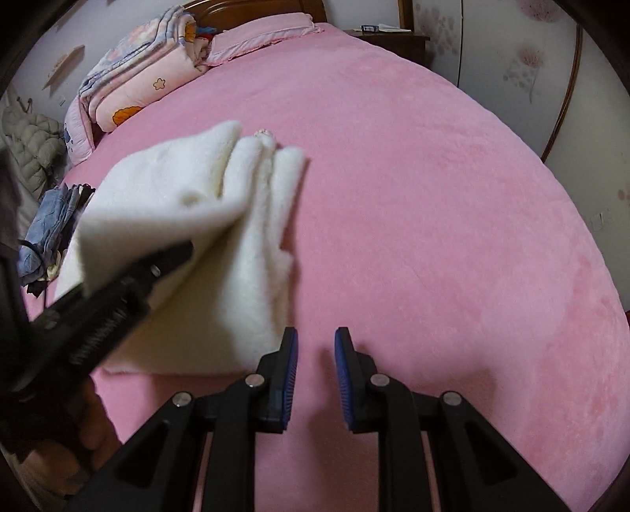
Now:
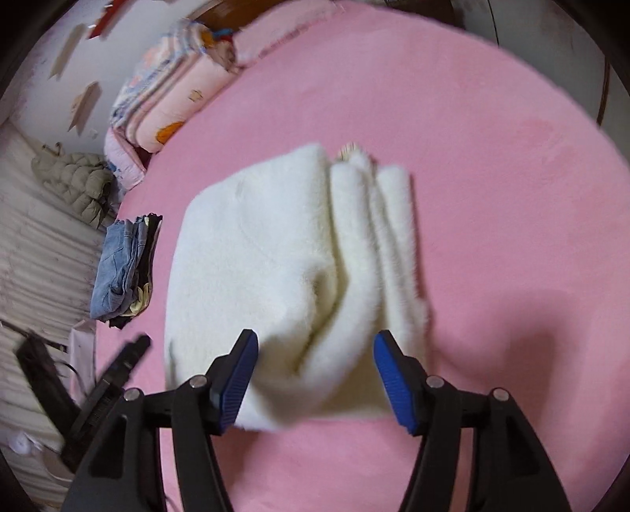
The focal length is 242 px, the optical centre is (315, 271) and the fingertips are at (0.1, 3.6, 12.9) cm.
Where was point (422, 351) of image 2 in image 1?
[281, 300]
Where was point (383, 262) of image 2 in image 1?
[253, 205]
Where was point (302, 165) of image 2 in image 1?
[217, 133]
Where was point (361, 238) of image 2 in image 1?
[239, 180]
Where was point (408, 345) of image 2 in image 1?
[258, 281]
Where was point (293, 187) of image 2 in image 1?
[200, 148]
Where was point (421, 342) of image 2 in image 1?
[278, 288]
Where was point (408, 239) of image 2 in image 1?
[285, 199]
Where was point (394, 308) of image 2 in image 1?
[250, 241]
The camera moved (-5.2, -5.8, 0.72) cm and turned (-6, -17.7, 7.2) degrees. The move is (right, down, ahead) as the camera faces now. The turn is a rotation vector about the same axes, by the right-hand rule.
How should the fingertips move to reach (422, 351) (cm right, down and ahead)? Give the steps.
Same point in image 1: (281, 300)
Lens distortion: too large to triangulate
Depth by eye ≈ 16.6 cm
Right of the camera ≈ 8.2 cm
Down from the camera ≈ 6.2 cm
Offset = (right, down, depth) − fingertips = (8.2, 6.2, 16.6) − (0.1, 3.6, 12.9) = (8.1, 2.6, 3.7) cm
Between the fingers? no
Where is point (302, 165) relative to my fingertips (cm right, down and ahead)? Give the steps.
Same point in image 1: (217, 133)
Lens distortion: too large to triangulate
Depth by eye ≈ 22.8 cm
Right of the camera ≈ -1.3 cm
Down from the camera ≈ -10.7 cm
Offset = (right, down, depth) − fingertips = (-1.3, -10.7, 22.8) − (0.1, 3.6, 12.9) = (-1.4, -14.3, 9.9) cm
Between the fingers? no
